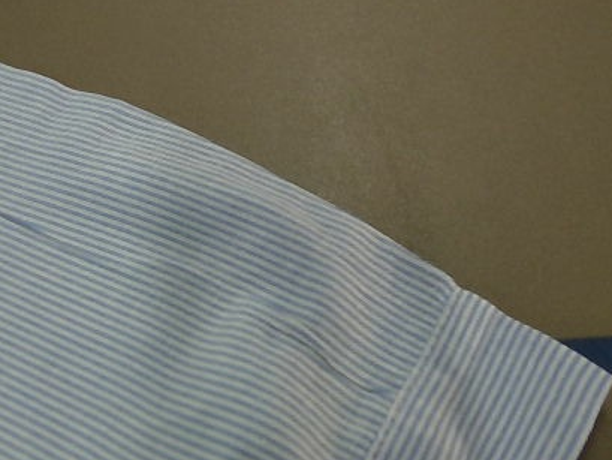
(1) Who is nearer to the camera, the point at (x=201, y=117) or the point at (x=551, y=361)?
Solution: That would be the point at (x=551, y=361).
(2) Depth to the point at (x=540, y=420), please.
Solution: 17.3 cm.
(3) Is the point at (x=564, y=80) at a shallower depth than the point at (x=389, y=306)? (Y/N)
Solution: N
